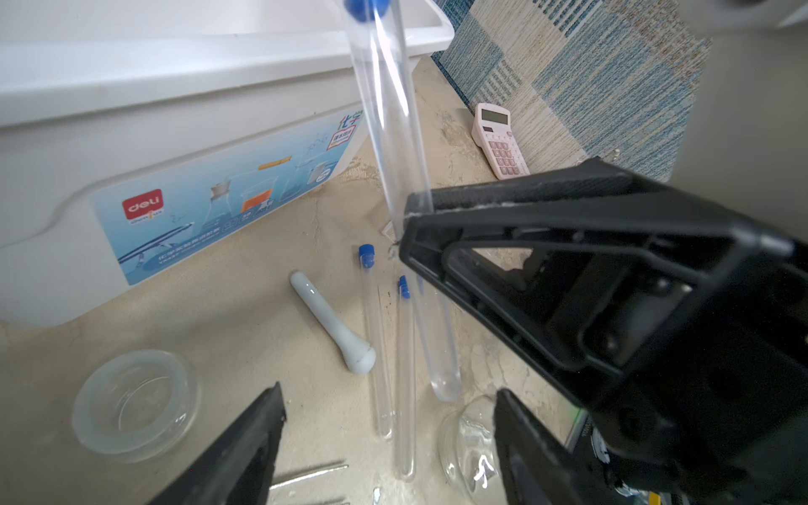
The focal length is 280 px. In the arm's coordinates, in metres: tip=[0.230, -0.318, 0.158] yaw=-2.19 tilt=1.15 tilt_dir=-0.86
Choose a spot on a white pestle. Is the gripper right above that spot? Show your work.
White pestle: at (357, 351)
Where the gripper would land: (289, 439)
Error right in the image ≈ 0.039 m
Error up in the image ≈ 0.054 m
Image right, in the arm's axes = (cos(yaw), sin(yaw)) = (cos(-2.19), sin(-2.19)) = (-0.580, -0.814)
Image up, in the arm's axes = (-sin(yaw), cos(yaw)) = (0.814, -0.580)
Move = error right × image right + error up × image up = 0.039 × (-0.580, -0.814) + 0.054 × (0.814, -0.580) = (0.021, -0.063) m
Goal = tip + move = (0.230, -0.318) + (0.021, -0.063) = (0.251, -0.381) m
Length of the move = √(0.021² + (-0.063)²) = 0.066 m
Lined up (within 0.02 m)? 0.066 ≥ 0.02, so no
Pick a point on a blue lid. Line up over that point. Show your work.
Blue lid: at (366, 249)
Where the gripper would land: (289, 439)
Error right in the image ≈ 0.044 m
Error up in the image ≈ 0.152 m
Image right, in the arm's axes = (cos(yaw), sin(yaw)) = (cos(-2.19), sin(-2.19)) = (-0.580, -0.814)
Image up, in the arm's axes = (-sin(yaw), cos(yaw)) = (0.814, -0.580)
Move = error right × image right + error up × image up = 0.044 × (-0.580, -0.814) + 0.152 × (0.814, -0.580) = (0.098, -0.124) m
Goal = tip + move = (0.230, -0.318) + (0.098, -0.124) = (0.328, -0.442) m
Length of the move = √(0.098² + (-0.124)²) = 0.158 m
Lined up to begin with (within 0.02 m)? 0.158 ≥ 0.02, so no
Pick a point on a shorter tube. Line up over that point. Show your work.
Shorter tube: at (374, 330)
Where the gripper would land: (289, 439)
Error right in the image ≈ 0.062 m
Error up in the image ≈ 0.081 m
Image right, in the arm's axes = (cos(yaw), sin(yaw)) = (cos(-2.19), sin(-2.19)) = (-0.580, -0.814)
Image up, in the arm's axes = (-sin(yaw), cos(yaw)) = (0.814, -0.580)
Move = error right × image right + error up × image up = 0.062 × (-0.580, -0.814) + 0.081 × (0.814, -0.580) = (0.030, -0.097) m
Goal = tip + move = (0.230, -0.318) + (0.030, -0.097) = (0.260, -0.415) m
Length of the move = √(0.030² + (-0.097)²) = 0.102 m
Lined up to begin with (within 0.02 m)? 0.102 ≥ 0.02, so no
